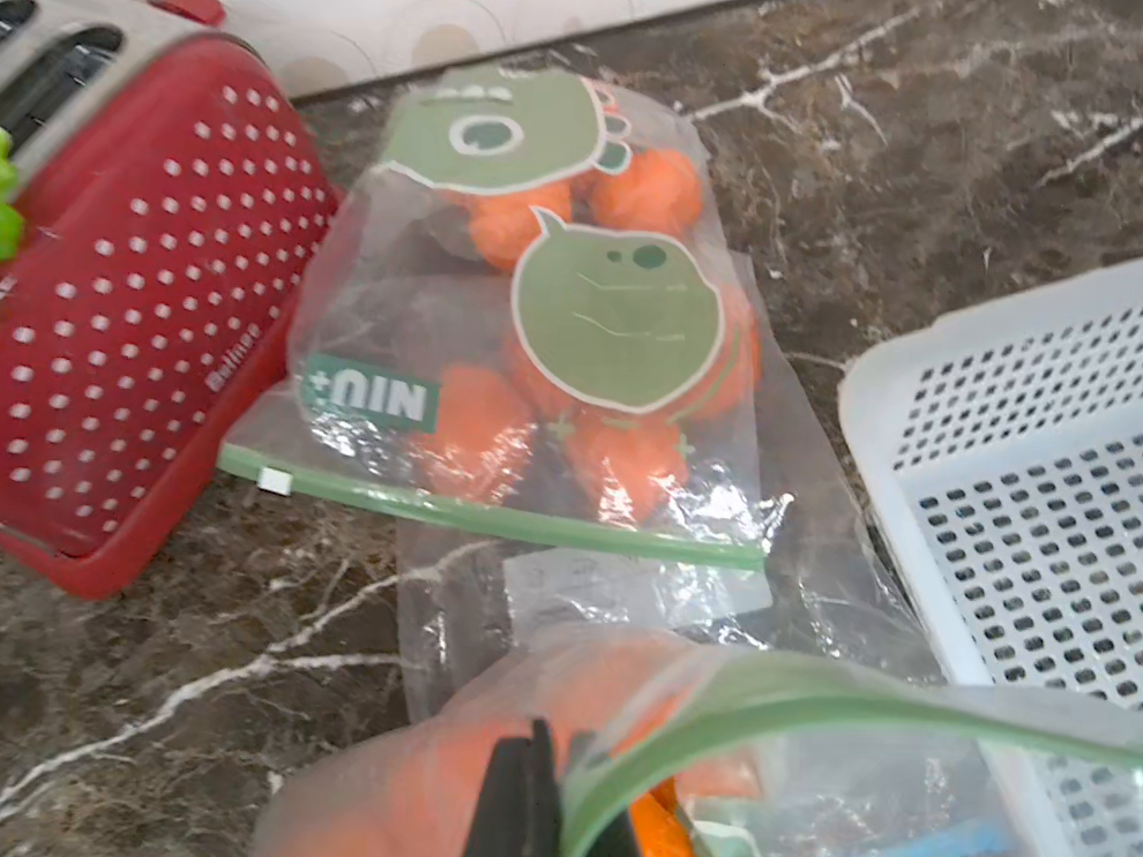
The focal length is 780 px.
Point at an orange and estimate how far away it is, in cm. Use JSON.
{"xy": [657, 194], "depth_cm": 44.9}
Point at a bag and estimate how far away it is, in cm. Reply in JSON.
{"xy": [525, 333], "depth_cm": 39.4}
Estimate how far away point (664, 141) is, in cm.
48.7
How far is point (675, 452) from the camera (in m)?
0.38
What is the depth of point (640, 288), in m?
0.41
